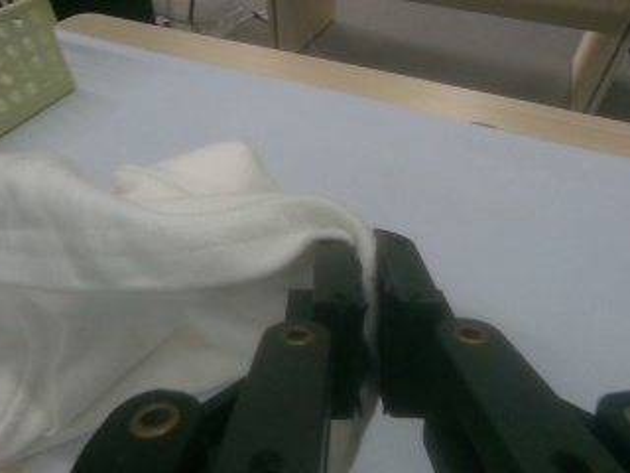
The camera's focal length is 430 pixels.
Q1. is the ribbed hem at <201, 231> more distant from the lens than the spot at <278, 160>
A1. Nope

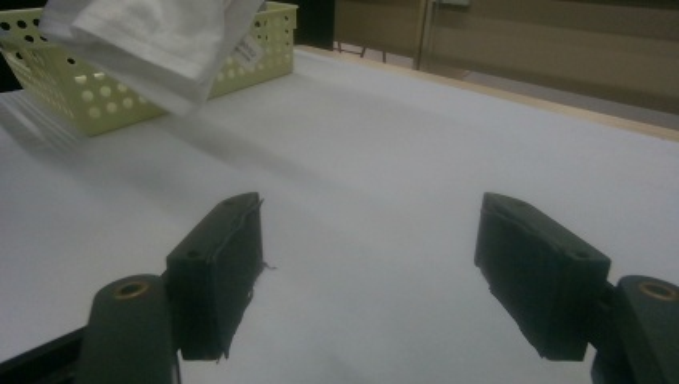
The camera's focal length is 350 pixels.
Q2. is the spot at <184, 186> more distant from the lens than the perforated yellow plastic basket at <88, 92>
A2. Nope

